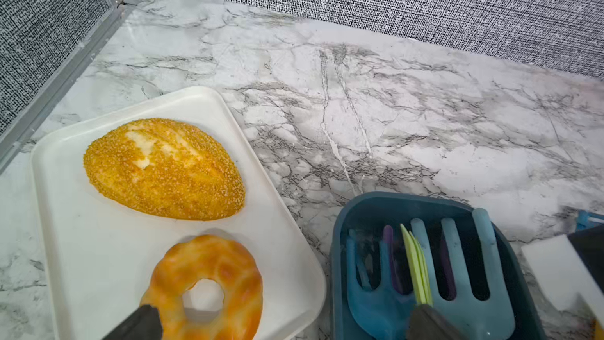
Query: Looking at the fingertips, which is closer: the white tray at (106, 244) or the dark teal storage box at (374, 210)?
Result: the dark teal storage box
